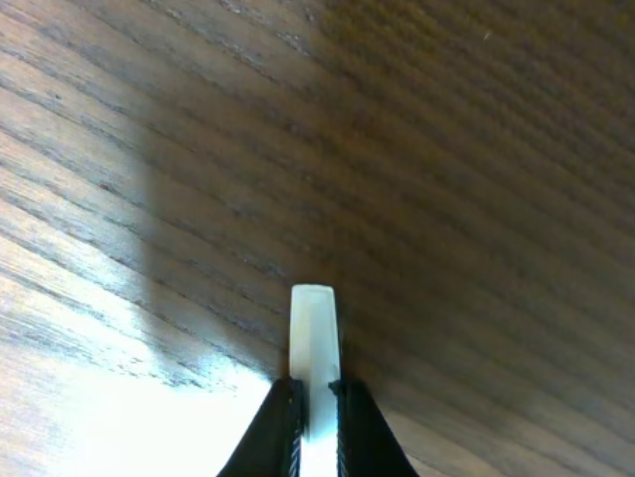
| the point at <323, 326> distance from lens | 9 cm. |
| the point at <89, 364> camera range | 9 cm. |
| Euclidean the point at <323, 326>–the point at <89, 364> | 5 cm. |
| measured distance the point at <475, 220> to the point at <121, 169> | 6 cm. |
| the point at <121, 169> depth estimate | 8 cm. |
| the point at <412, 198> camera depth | 8 cm. |
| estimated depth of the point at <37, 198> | 8 cm. |
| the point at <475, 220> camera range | 8 cm. |
